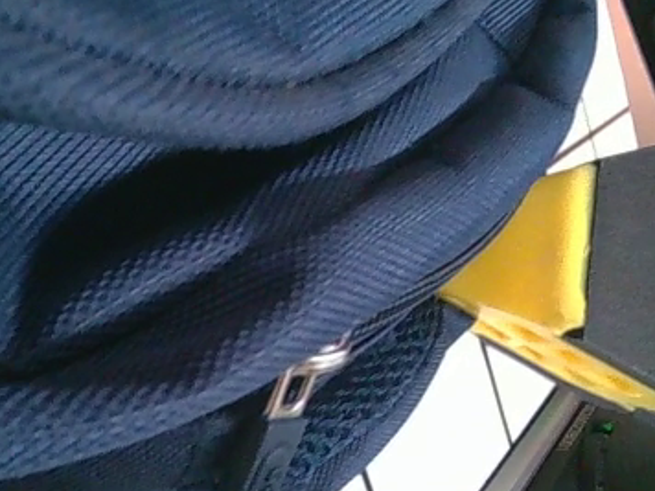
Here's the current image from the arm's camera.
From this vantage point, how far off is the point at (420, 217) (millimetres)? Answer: around 105 millimetres
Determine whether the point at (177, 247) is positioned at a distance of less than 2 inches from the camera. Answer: no
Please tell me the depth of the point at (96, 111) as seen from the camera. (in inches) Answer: around 2.8 inches
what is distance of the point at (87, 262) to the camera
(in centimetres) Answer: around 7.8 centimetres
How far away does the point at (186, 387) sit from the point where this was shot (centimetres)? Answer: around 7.9 centimetres
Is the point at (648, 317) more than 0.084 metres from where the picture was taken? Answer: yes
